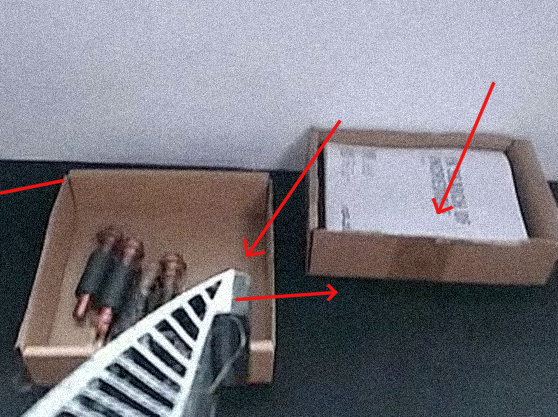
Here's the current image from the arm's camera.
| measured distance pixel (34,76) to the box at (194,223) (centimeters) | 17 |
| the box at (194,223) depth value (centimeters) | 55 |
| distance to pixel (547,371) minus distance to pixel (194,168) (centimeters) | -11 |
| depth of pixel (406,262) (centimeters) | 52 |
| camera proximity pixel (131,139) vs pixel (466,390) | pixel (466,390) |
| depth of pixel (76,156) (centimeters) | 59 |
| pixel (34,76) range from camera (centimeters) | 53 |
